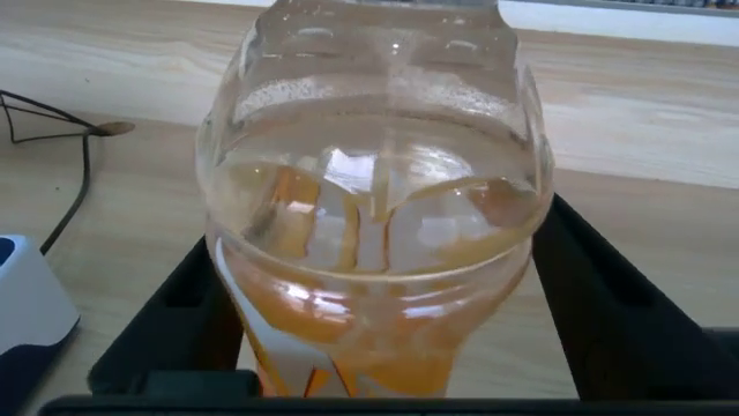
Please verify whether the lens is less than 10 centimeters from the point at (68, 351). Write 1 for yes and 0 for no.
0
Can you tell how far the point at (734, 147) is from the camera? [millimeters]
374 millimeters
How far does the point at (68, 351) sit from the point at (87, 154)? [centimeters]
27.2 centimeters
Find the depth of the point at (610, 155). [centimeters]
40.0 centimeters
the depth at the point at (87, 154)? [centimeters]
41.2 centimeters
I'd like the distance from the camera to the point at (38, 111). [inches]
19.1 inches
